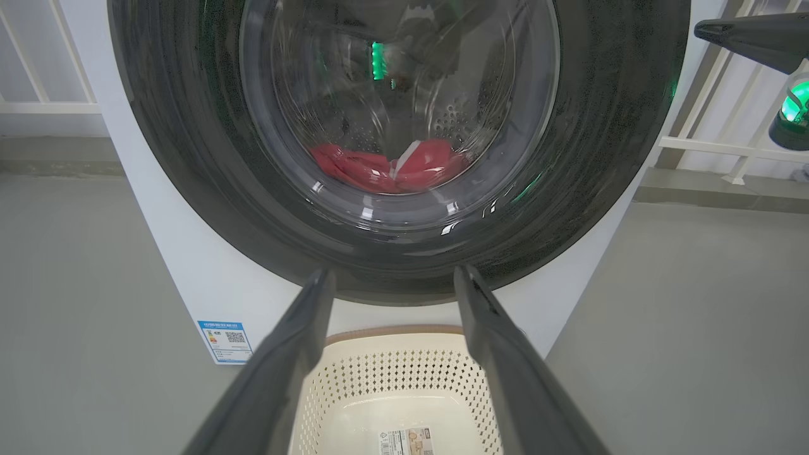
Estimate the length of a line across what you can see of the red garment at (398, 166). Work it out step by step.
Physical span ≈ 18.4 cm
Endpoints: (323, 170), (466, 164)
Apparent span = √((466 - 323)² + (170 - 164)²) = 143 px
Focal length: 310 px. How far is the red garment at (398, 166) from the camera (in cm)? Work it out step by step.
Depth = focal length × physical span / apparent span = 310 × 18.4 / 143 = 39.9 cm
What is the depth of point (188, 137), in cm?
27.6
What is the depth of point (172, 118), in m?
0.261
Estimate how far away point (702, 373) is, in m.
0.548
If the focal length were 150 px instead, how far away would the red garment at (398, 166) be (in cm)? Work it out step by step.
Depth = focal length × physical span / apparent span = 150 × 18.4 / 143 = 19.3 cm
